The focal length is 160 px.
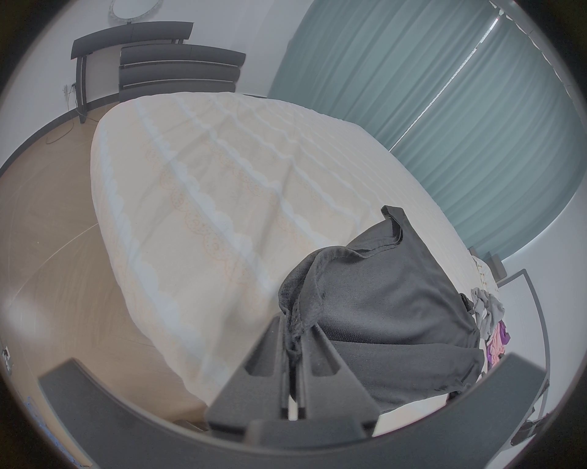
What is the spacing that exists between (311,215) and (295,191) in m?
0.039

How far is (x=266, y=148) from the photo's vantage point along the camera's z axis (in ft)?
0.763

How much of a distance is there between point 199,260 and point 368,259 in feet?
0.635

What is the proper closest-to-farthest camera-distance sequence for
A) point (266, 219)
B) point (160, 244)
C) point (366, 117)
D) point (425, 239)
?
point (160, 244) < point (266, 219) < point (425, 239) < point (366, 117)

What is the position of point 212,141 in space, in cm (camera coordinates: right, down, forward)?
(-11.2, -12.9, 18.6)

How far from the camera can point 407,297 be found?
192 mm

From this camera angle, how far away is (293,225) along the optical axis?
0.566ft

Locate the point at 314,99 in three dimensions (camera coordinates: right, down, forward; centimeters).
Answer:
(22.9, -148.5, 140.0)

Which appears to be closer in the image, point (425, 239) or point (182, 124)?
point (182, 124)

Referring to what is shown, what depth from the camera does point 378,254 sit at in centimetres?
21.1

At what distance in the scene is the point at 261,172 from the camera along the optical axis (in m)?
0.195

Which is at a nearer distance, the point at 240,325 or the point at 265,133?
the point at 240,325

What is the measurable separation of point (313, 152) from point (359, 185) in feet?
0.388

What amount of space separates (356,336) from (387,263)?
125 millimetres

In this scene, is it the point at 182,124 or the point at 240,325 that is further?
the point at 182,124

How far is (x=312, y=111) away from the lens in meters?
0.590

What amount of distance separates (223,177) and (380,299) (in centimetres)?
23.1

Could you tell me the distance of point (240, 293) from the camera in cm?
11.3

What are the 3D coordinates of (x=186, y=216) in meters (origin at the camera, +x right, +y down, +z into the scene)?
(-0.094, -0.016, 0.123)

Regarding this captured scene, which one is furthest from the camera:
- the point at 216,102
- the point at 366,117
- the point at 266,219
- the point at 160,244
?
the point at 366,117

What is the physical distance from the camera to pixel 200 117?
0.671 feet

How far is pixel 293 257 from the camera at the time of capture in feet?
0.497

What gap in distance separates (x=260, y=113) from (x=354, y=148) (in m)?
0.344
